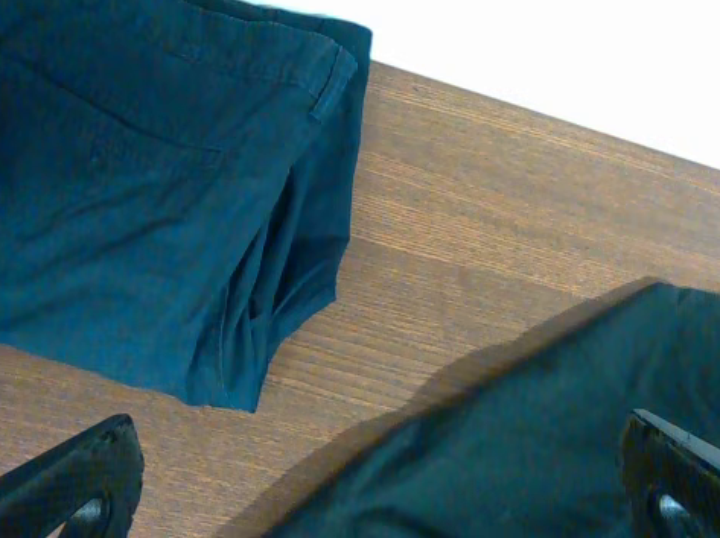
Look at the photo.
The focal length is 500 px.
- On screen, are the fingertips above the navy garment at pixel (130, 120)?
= no
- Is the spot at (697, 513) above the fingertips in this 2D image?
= no
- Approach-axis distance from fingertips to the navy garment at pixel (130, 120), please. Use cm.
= 22.1
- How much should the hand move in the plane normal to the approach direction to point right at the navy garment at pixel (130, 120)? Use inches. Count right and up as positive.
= -5.8, 0.9
